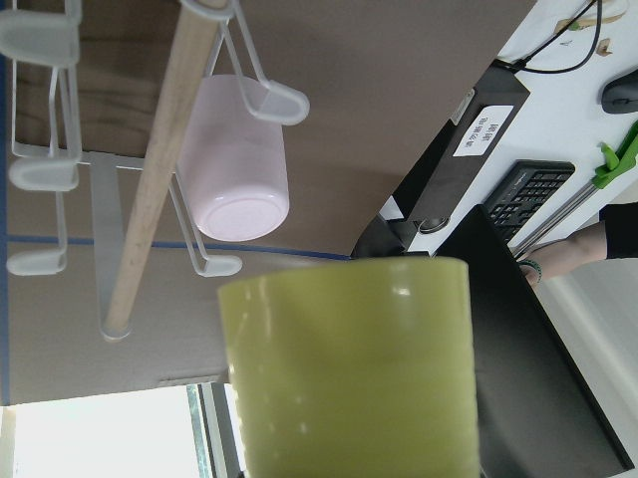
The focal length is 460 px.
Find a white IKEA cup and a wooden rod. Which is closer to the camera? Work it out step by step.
White IKEA cup: at (231, 164), depth ≈ 25.1 cm
Wooden rod: at (195, 32), depth ≈ 15.8 cm
Depths: 15.8 < 25.1
Answer: wooden rod
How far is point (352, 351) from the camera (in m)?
0.109
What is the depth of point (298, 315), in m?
0.112
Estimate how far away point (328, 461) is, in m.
0.111
